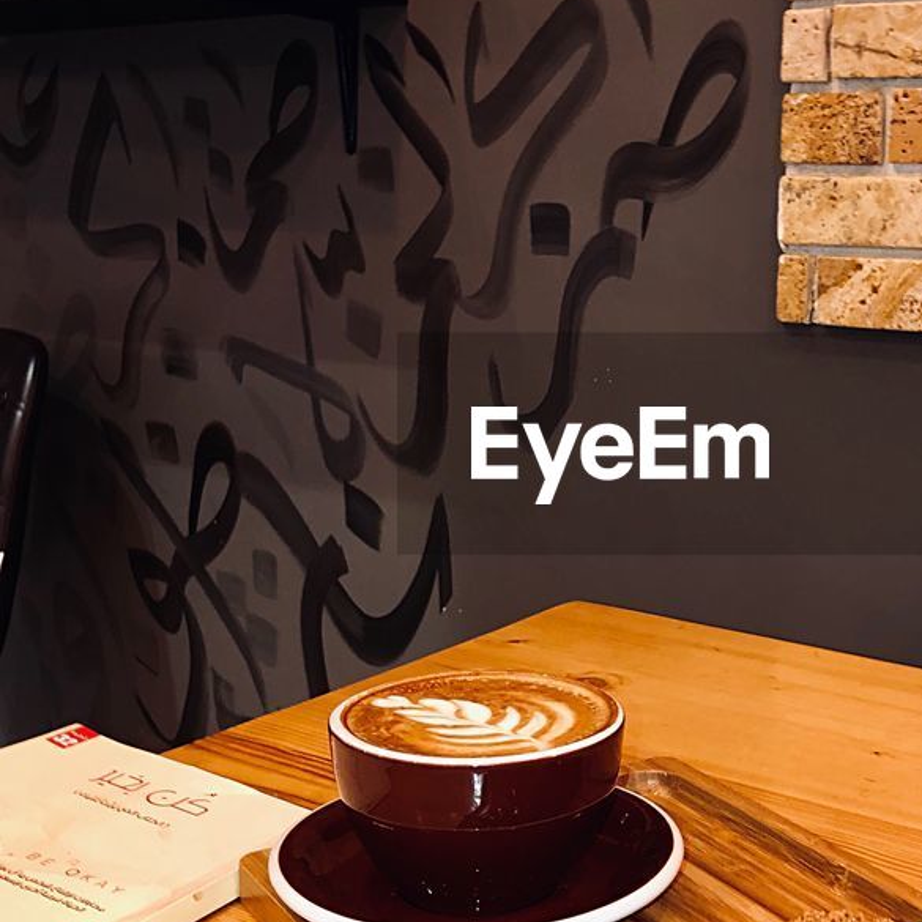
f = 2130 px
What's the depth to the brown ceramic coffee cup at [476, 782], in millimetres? Approx. 795 millimetres
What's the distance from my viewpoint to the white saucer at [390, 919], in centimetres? Approx. 82.4 centimetres
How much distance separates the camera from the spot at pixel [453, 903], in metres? Approx. 0.830 metres
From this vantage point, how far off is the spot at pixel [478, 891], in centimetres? Approx. 82.1 centimetres
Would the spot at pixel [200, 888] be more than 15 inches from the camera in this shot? Yep
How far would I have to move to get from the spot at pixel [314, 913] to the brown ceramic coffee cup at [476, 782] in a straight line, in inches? Approx. 3.5 inches
